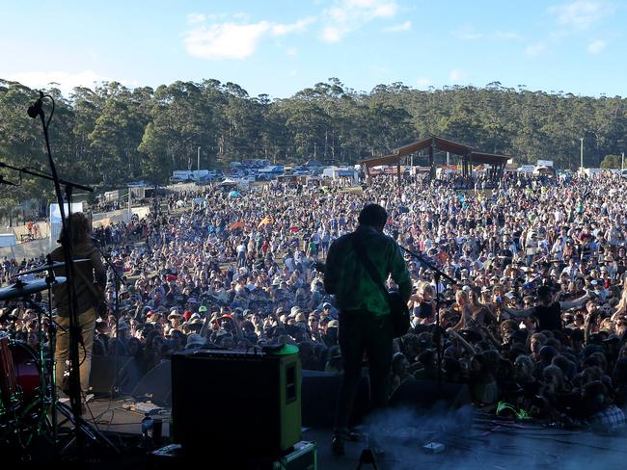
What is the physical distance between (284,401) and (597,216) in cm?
2175

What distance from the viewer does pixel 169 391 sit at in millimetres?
5359

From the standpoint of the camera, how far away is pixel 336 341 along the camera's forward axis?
23.4 ft

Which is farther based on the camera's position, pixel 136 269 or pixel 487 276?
pixel 136 269

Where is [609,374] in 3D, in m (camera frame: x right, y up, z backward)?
(2.23, -1.05, -5.58)

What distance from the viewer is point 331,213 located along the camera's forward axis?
28188 mm

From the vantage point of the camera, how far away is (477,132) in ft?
205

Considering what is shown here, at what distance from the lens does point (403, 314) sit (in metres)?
3.81

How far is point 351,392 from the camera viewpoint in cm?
387

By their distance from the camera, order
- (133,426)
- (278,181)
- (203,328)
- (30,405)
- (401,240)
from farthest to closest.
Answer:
(278,181) > (401,240) > (203,328) > (133,426) > (30,405)

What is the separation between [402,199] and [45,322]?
27.4 meters

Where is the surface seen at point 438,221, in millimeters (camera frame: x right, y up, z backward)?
(4258, 477, -25281)

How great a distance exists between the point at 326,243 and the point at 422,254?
407 cm

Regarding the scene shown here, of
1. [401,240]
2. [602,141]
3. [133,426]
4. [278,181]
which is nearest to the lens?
[133,426]

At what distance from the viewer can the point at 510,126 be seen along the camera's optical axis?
70.8 metres

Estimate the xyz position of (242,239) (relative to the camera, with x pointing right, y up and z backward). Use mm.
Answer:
(-2335, -143, -24422)

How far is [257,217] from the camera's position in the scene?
3066 cm

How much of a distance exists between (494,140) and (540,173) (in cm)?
2222

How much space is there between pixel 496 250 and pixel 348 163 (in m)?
50.9

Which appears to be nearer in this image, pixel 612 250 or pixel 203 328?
pixel 203 328

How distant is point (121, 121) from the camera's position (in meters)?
51.6

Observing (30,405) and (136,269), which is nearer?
(30,405)

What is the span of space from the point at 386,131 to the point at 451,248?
161 ft
